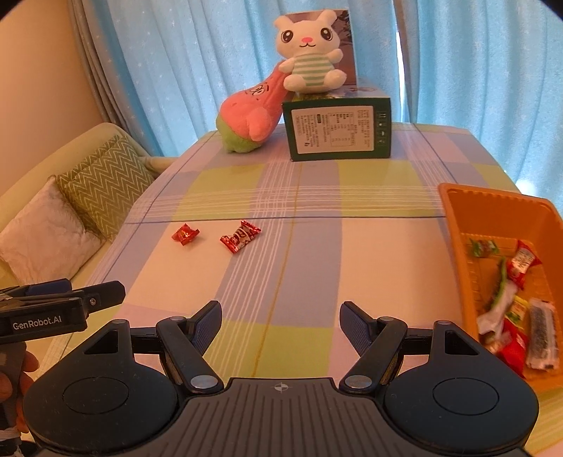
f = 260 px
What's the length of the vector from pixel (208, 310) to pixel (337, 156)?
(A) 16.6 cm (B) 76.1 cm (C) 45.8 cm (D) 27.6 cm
(C) 45.8 cm
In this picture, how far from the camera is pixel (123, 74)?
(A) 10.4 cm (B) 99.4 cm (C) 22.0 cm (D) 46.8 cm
(B) 99.4 cm
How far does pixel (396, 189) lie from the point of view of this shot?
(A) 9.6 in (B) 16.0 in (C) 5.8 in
(B) 16.0 in
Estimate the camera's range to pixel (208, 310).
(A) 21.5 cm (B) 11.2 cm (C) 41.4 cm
(B) 11.2 cm
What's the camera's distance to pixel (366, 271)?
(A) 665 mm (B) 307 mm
(B) 307 mm
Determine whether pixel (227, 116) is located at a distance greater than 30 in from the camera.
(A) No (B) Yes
(A) No
